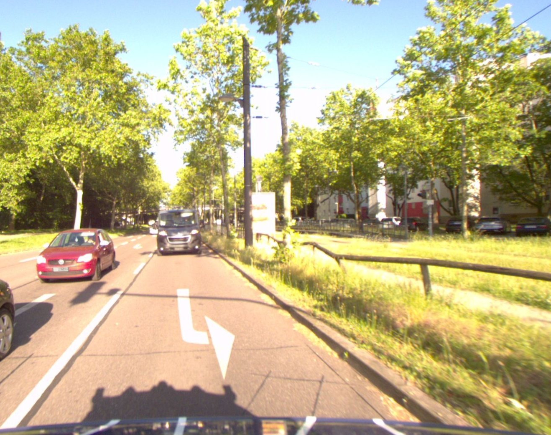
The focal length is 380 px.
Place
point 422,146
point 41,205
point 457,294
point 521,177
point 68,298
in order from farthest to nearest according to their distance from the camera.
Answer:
point 41,205
point 521,177
point 422,146
point 457,294
point 68,298

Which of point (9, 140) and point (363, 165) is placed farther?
point (363, 165)

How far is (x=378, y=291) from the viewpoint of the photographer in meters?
7.40

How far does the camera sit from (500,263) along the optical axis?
40.5ft

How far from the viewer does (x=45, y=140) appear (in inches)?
1076

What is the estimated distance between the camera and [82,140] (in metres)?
27.9

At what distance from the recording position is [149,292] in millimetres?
8596

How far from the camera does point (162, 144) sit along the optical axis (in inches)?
1399

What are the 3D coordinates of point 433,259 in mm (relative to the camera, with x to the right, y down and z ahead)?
(4805, 1391, 13965)

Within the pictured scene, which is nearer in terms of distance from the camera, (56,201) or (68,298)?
(68,298)

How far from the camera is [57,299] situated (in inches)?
306

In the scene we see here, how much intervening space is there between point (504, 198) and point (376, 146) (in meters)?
23.9

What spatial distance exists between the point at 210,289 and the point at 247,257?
4.03 metres

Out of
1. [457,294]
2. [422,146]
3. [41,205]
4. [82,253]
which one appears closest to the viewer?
[457,294]

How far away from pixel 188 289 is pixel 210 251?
10.4 metres

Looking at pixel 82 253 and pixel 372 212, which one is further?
pixel 372 212

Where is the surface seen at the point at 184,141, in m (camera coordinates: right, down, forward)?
(-7.85, -6.40, 31.05)

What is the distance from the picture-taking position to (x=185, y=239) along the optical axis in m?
16.8

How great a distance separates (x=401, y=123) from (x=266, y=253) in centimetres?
2956

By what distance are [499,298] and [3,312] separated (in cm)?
799

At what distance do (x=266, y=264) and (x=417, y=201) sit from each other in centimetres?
6414

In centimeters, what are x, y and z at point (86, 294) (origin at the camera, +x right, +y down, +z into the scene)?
(-458, 186, 834)

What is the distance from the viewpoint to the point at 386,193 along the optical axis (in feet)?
242
